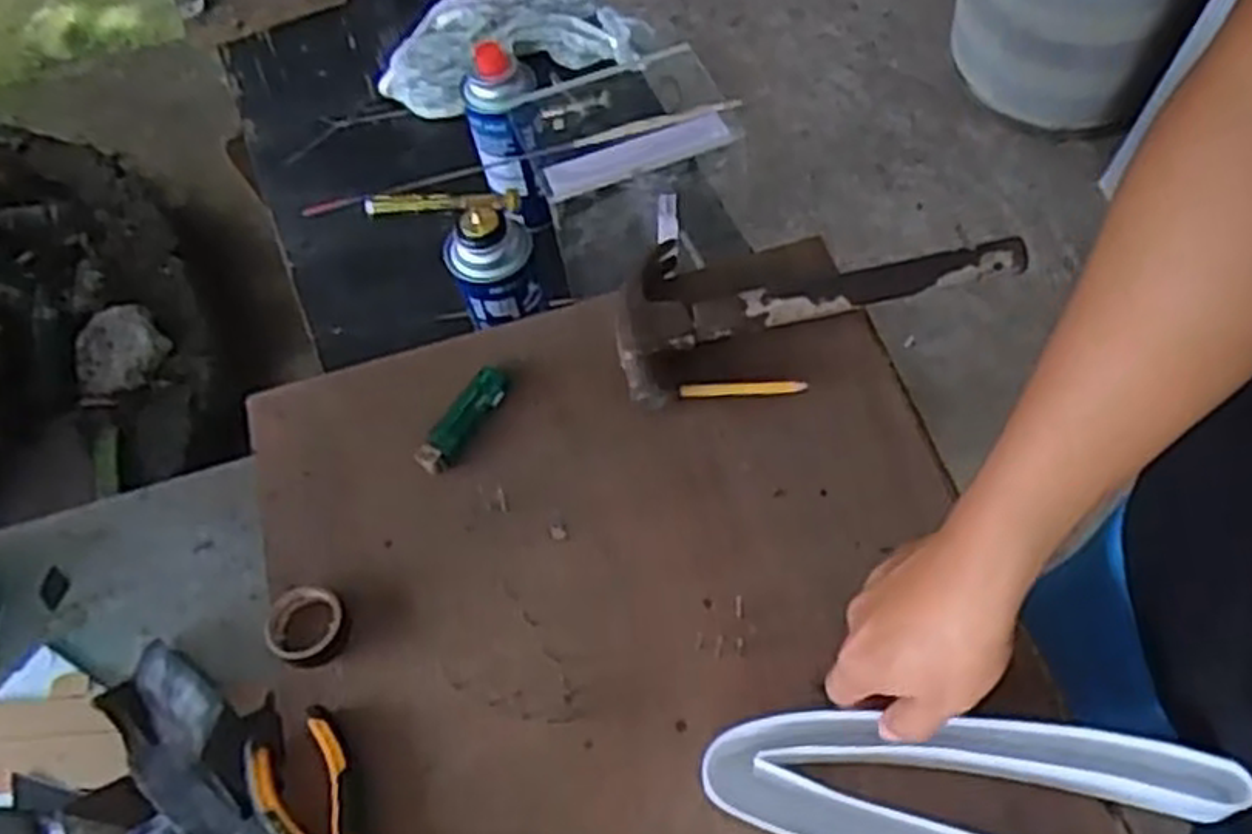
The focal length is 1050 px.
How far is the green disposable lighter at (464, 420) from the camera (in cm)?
70.3
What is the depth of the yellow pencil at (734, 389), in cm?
70.4
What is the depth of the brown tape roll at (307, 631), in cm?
62.5
